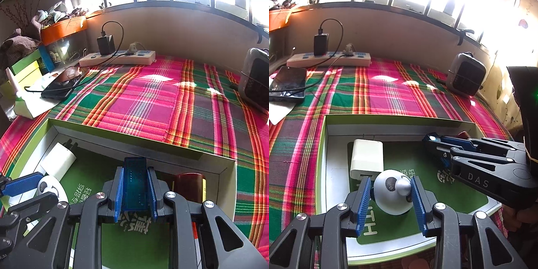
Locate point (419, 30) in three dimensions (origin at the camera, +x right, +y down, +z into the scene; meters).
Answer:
(0.071, -0.404, 0.425)

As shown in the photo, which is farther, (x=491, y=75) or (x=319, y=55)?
(x=491, y=75)

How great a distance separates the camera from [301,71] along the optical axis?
0.782ft

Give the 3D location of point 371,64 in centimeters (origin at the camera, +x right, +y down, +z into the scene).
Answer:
(-9.4, -22.2, 38.2)

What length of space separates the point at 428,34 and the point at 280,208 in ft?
2.084

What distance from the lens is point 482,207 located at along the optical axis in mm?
154

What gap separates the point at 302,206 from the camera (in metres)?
0.094

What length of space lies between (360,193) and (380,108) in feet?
0.545

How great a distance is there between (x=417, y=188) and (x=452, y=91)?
386 mm

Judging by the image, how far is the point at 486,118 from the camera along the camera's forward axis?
1.237 ft

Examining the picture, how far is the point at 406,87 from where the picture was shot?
0.319 meters

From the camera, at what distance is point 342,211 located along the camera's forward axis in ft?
0.218

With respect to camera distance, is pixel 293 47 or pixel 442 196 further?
pixel 293 47

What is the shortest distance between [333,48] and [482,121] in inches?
22.22

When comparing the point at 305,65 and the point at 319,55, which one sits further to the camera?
the point at 319,55

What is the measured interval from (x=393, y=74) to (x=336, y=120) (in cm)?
26.7

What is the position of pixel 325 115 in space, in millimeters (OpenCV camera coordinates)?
(-86, -22, 136)

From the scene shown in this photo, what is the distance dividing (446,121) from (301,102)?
0.240 meters

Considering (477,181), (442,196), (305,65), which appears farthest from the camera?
(305,65)

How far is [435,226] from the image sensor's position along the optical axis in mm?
64

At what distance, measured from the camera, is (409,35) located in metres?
0.435

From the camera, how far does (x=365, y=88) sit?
264 millimetres

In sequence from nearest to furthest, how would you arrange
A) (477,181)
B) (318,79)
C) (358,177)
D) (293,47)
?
1. (477,181)
2. (358,177)
3. (318,79)
4. (293,47)
